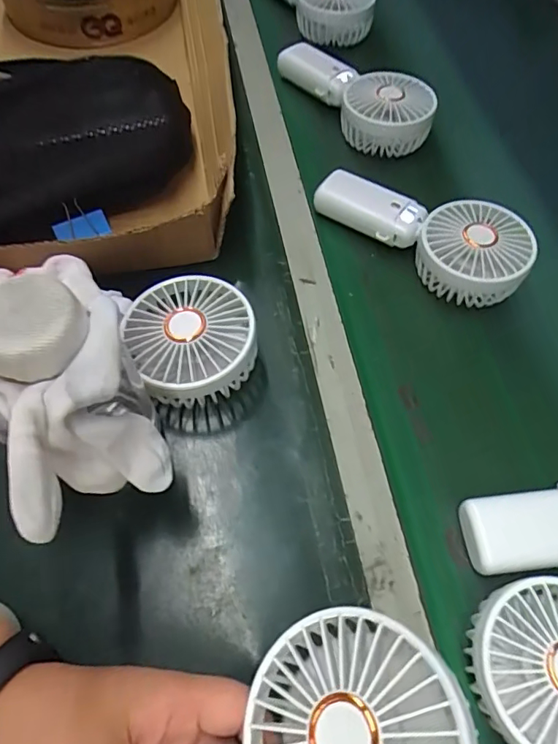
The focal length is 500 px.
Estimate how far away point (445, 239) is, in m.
0.409
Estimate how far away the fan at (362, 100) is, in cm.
51.5
